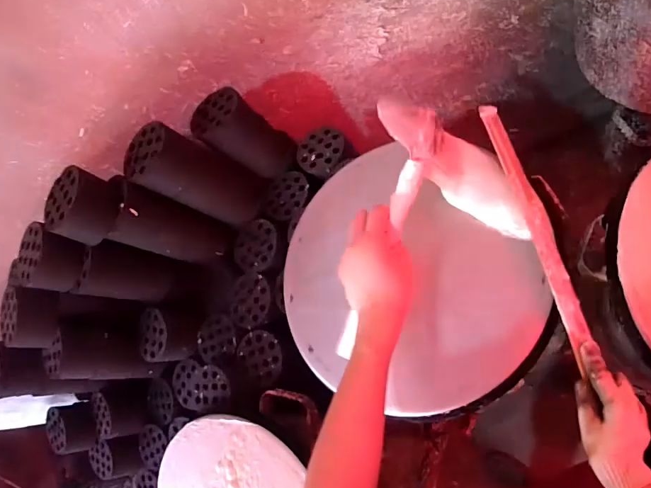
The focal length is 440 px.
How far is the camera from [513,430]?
118.3 cm

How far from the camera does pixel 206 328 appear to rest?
2.717ft

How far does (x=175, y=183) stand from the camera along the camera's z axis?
0.704m

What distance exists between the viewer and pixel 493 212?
503 millimetres

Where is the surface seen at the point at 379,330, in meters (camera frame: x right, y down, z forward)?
(0.054, 0.086, 0.431)

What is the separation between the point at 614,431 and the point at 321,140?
68.5 centimetres

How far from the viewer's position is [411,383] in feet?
1.701

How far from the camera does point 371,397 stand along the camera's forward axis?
400mm

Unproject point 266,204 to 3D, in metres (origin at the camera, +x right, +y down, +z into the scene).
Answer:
(-0.117, -0.077, 0.852)

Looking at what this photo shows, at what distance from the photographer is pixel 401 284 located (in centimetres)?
43.7

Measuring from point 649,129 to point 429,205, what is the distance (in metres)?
0.692

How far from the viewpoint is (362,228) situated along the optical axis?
0.472 m

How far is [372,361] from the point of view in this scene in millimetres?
416

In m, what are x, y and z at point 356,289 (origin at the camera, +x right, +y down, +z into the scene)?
(0.034, 0.048, 0.465)
